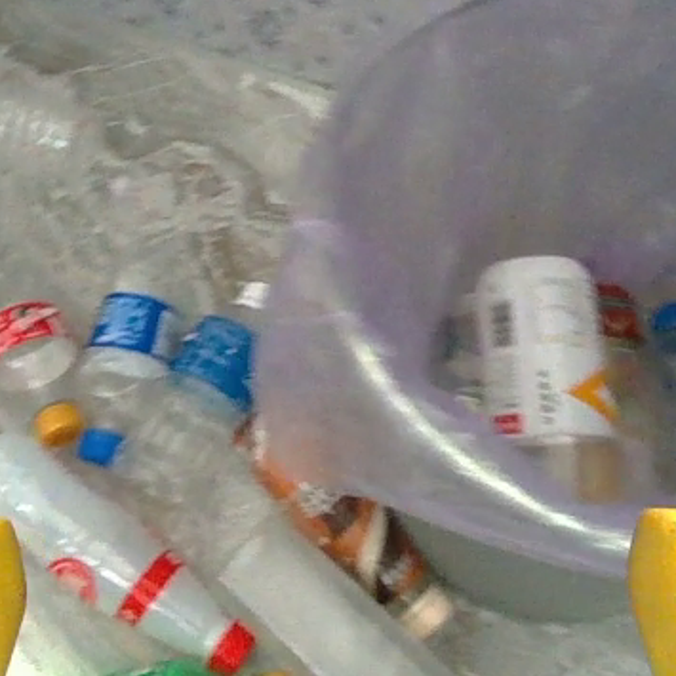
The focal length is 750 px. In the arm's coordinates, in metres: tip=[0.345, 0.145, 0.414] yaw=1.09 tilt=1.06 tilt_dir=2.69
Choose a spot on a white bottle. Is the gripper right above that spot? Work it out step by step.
White bottle: at (545, 355)
Where the gripper would land: below the image
Error right in the image ≈ 0.104 m
Error up in the image ≈ 0.166 m
Image right, in the arm's axes = (cos(yaw), sin(yaw)) = (cos(1.09), sin(1.09)) = (0.462, 0.887)
Image up, in the arm's axes = (-sin(yaw), cos(yaw)) = (-0.887, 0.462)
Move = error right * image right + error up * image up = 0.104 * (0.462, 0.887) + 0.166 * (-0.887, 0.462) = (-0.099, 0.169) m
Target = tip + move = (0.345, 0.145) + (-0.099, 0.169) = (0.246, 0.314) m
Length of the move = sqrt((-0.099)^2 + 0.169^2) = 0.196 m
Lined up (within 0.02 m)? 0.196 >= 0.02, so no
